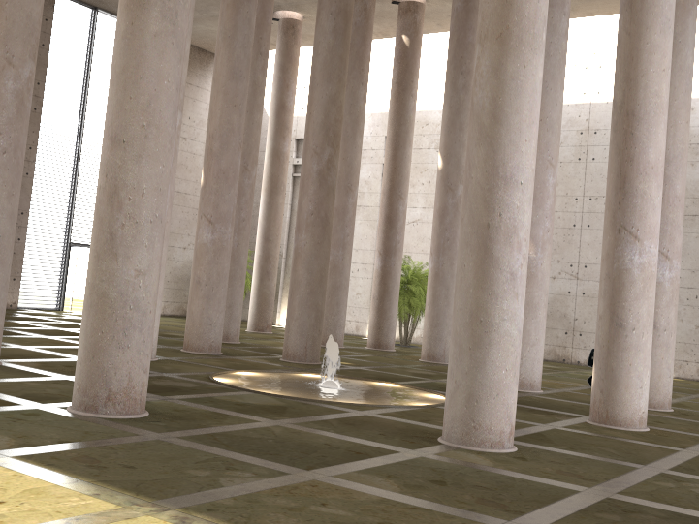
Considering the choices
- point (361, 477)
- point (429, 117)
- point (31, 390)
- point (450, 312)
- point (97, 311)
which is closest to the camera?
point (361, 477)

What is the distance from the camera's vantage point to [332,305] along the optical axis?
24.0 m

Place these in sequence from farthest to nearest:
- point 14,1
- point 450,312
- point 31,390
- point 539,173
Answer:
point 450,312, point 539,173, point 14,1, point 31,390

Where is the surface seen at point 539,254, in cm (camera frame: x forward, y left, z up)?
(1677, -368, 16)

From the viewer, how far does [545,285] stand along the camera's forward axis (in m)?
16.9

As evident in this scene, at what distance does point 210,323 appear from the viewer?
1796 cm

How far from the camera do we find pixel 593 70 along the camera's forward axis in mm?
27197

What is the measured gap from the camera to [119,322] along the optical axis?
9.21 meters

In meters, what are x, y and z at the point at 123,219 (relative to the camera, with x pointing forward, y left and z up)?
(9.24, 2.45, 0.46)

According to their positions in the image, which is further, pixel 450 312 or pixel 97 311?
pixel 450 312

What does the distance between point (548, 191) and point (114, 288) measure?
10.1 m

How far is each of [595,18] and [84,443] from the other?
24188 millimetres

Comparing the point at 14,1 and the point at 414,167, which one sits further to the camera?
the point at 414,167

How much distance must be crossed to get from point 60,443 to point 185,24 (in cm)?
482

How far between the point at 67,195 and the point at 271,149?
23.7ft

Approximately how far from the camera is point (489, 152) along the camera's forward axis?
9649mm

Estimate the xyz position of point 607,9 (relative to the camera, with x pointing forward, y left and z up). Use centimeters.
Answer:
(2501, -753, 739)

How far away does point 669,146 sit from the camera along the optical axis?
51.9 ft

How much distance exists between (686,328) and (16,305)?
20404 millimetres

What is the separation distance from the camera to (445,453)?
9.07 meters

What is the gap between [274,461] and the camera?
779 cm

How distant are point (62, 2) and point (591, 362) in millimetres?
20549

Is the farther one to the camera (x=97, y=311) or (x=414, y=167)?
(x=414, y=167)
